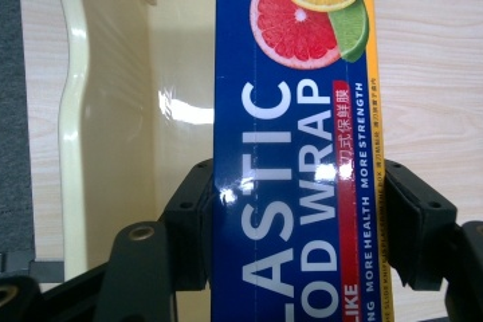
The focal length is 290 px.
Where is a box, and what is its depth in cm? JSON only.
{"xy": [301, 267], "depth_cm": 8.1}
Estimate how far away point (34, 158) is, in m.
0.273
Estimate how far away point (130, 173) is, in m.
0.213
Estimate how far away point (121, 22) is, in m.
0.209
